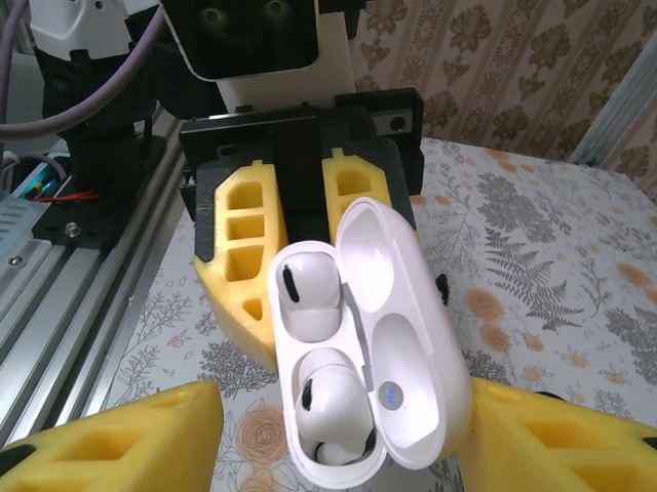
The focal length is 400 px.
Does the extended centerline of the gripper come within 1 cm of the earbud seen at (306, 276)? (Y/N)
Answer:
N.
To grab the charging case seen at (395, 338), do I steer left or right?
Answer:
Right.
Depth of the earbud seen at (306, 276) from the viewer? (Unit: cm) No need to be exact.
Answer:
9 cm.
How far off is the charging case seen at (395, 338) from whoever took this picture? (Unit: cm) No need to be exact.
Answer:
8 cm.
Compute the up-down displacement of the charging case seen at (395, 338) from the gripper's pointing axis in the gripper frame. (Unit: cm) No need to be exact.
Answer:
Up by 2 cm.
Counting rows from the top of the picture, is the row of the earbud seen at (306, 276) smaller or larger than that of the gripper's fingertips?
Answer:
Smaller.
